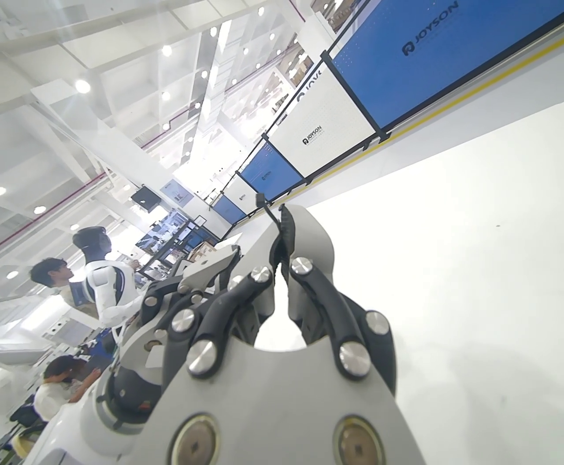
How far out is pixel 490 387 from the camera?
0.531ft

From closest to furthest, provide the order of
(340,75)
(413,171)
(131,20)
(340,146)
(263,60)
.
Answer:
1. (413,171)
2. (340,75)
3. (340,146)
4. (131,20)
5. (263,60)

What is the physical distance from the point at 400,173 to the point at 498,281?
1.033ft

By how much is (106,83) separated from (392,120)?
503.6cm

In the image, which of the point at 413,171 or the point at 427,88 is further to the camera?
the point at 427,88

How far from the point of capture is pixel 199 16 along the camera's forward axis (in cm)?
413.6

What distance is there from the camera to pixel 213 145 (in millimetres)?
6239

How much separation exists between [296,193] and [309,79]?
5.205 feet

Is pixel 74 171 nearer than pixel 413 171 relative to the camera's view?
No

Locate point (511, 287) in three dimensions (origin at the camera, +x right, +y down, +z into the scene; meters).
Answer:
(0.221, 0.062, 0.194)

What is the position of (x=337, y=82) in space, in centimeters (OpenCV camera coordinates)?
(56.8, -153.4, 213.9)

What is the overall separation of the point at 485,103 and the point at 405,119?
0.737 metres

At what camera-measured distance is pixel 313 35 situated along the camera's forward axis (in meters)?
5.355

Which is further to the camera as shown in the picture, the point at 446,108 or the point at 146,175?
the point at 146,175

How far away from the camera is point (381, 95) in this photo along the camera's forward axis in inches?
80.70

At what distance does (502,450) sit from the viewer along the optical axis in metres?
0.137

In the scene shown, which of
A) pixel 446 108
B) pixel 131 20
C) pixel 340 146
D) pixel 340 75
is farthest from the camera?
pixel 131 20

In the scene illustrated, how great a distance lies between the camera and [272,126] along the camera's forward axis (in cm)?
289.0

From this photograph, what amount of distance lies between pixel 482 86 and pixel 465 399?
2353mm

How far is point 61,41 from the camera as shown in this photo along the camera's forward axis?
116.59 inches

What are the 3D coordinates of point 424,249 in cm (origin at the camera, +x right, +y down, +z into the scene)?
(20.2, 3.6, 28.8)

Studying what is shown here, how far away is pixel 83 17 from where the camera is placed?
308.9 cm

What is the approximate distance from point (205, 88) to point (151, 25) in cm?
196.5
